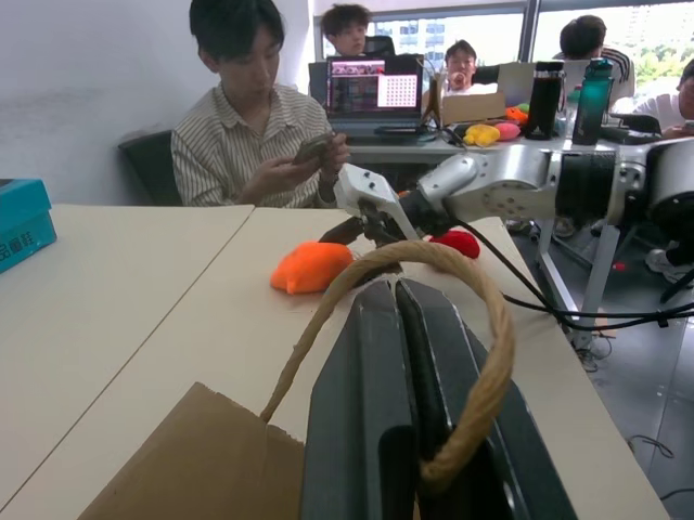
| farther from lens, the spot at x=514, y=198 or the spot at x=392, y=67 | the spot at x=392, y=67 |
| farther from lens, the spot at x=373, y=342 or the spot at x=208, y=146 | the spot at x=208, y=146 |
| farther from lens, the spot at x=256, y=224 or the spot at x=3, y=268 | the spot at x=256, y=224 |
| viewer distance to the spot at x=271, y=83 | 36 inches |
